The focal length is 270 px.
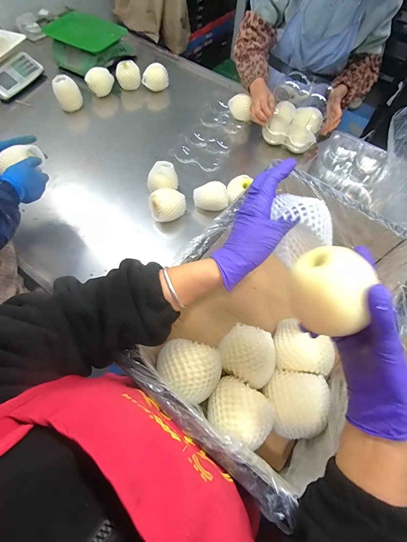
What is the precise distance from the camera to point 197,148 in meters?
0.960

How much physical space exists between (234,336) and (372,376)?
200mm

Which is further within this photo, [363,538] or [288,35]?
[288,35]

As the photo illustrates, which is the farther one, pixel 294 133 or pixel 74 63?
pixel 74 63

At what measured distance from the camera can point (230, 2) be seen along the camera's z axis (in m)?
1.690

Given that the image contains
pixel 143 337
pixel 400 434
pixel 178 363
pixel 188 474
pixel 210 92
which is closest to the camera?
pixel 188 474

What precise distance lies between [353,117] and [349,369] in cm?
267.6

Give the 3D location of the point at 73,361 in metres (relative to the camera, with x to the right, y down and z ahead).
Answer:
(-0.149, 0.104, 0.314)

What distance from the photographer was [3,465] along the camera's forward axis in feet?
0.537

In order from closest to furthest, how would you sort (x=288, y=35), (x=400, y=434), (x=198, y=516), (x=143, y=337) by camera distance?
(x=198, y=516) < (x=400, y=434) < (x=143, y=337) < (x=288, y=35)

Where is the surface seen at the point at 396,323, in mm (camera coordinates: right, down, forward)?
(292, 79, 414)

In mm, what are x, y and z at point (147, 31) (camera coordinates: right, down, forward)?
(-302, -1295, 1474)

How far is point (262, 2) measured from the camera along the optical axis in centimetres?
85.7

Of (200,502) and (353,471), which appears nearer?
(200,502)

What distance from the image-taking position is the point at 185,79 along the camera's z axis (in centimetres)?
115.9

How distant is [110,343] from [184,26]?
1830mm

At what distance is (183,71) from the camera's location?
3.893 feet

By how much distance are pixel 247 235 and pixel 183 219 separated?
0.528 metres

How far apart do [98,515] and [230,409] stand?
0.747 ft

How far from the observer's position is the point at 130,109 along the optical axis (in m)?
1.152

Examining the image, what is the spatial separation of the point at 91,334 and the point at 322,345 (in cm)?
32.6

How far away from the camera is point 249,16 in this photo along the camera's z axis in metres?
0.892

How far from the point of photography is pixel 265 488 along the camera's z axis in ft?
1.002
